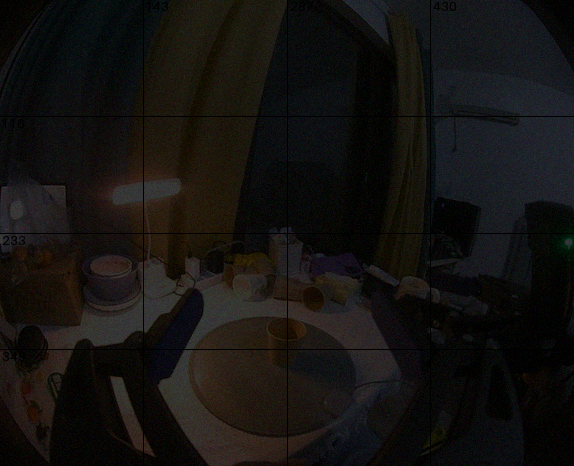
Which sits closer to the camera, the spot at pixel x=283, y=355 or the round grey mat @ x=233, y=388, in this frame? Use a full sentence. Comparing the spot at pixel x=283, y=355 with the round grey mat @ x=233, y=388, the nearer to the camera is the round grey mat @ x=233, y=388.
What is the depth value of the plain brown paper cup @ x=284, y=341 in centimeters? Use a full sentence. Relative to the camera, the plain brown paper cup @ x=284, y=341 sits at a depth of 33.4 cm.
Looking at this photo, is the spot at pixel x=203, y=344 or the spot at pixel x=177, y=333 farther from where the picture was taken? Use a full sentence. Seen from the camera, of the spot at pixel x=203, y=344 and the spot at pixel x=177, y=333 the further one is the spot at pixel x=203, y=344.
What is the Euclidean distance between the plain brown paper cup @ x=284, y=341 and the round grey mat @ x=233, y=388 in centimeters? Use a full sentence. A straight line from the plain brown paper cup @ x=284, y=341 to the round grey mat @ x=233, y=388 would be 12.6 cm long.
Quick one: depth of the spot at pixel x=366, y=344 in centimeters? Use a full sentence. The camera depth at the spot at pixel x=366, y=344 is 44.2 cm.
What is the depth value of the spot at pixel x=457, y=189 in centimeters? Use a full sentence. In this image, the depth of the spot at pixel x=457, y=189 is roughly 166.3 cm.
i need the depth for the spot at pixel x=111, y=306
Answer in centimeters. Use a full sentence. Judging by eye, the spot at pixel x=111, y=306 is 36.9 cm from the camera.
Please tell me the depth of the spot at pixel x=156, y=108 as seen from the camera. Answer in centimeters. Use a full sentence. In this image, the depth of the spot at pixel x=156, y=108 is roughly 41.5 cm.
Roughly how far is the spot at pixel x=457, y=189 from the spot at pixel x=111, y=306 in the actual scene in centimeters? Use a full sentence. The Euclidean distance from the spot at pixel x=457, y=189 to the spot at pixel x=111, y=306 measures 254.8 cm.
